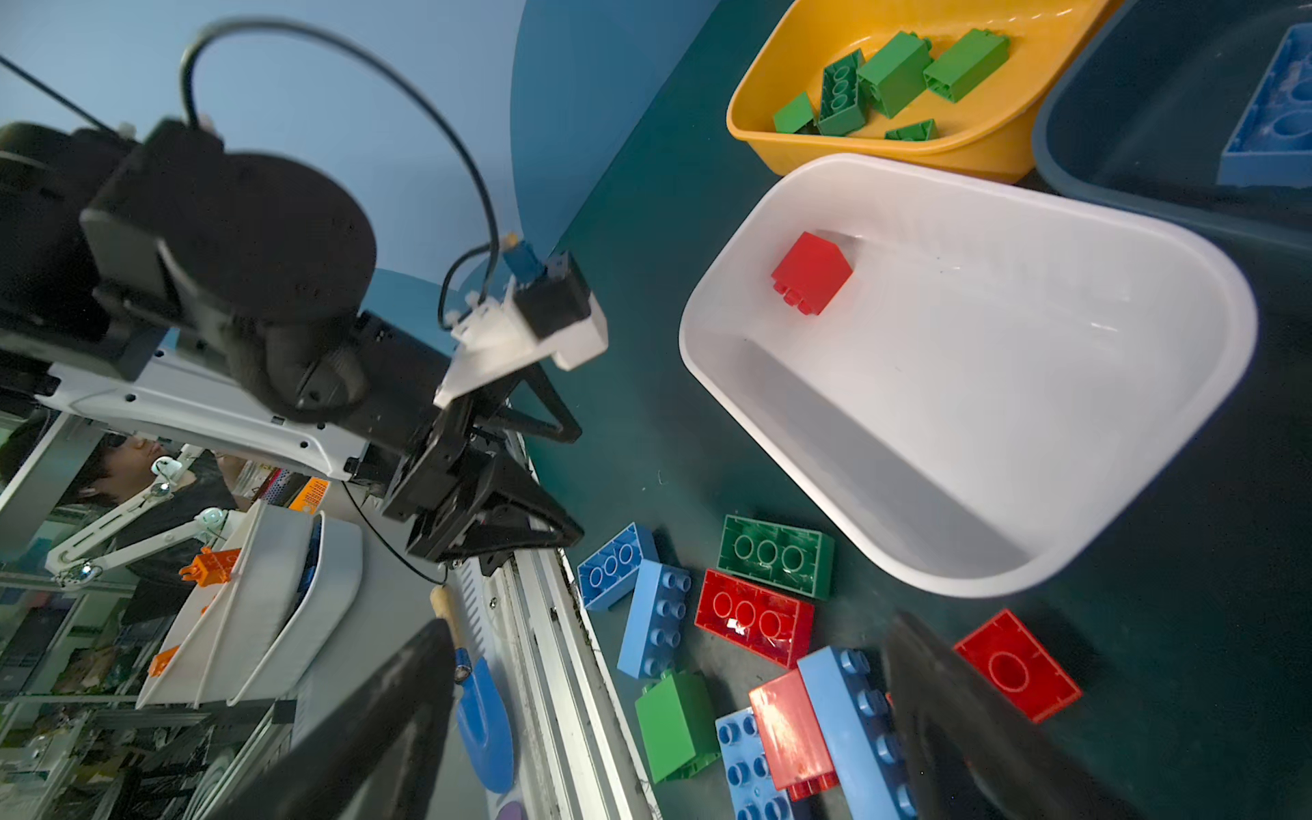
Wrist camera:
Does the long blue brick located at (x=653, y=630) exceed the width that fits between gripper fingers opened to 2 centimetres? yes
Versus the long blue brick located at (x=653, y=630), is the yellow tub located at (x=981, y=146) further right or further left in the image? right
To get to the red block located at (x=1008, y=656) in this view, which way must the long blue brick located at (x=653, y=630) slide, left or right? right
